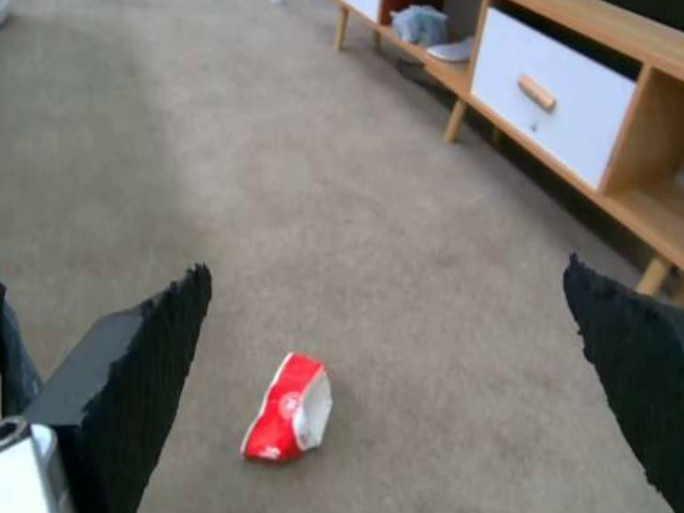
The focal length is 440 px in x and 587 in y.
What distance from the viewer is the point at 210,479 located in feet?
1.982

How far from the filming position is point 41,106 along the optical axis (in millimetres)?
1270

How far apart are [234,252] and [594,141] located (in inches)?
32.35

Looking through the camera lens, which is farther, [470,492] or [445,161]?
[445,161]

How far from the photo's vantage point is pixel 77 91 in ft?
4.459

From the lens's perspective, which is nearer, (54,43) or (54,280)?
(54,280)

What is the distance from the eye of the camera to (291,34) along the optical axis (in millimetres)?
2019

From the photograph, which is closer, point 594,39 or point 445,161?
point 594,39

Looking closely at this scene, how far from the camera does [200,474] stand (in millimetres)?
606

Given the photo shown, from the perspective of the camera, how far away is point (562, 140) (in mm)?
1042

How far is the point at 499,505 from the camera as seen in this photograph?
62.2cm

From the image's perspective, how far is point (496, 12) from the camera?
1.193m

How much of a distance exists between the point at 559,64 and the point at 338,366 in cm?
76.9

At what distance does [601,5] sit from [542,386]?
0.852m

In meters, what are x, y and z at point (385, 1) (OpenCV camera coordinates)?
(0.161, -0.700, 1.622)

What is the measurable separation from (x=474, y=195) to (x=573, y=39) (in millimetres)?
372

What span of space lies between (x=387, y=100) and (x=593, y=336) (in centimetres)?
159.0

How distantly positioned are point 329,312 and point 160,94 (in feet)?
3.009

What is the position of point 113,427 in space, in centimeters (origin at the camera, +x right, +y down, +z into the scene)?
(-4.0, 2.3, 7.7)

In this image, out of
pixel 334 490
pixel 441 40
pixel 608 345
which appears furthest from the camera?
pixel 441 40

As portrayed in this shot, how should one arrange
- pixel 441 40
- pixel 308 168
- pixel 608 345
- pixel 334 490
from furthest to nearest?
pixel 441 40
pixel 308 168
pixel 334 490
pixel 608 345

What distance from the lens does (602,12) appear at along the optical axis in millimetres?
1100

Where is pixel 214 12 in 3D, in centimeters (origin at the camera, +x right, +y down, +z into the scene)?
(-59.9, -86.4, 211.2)
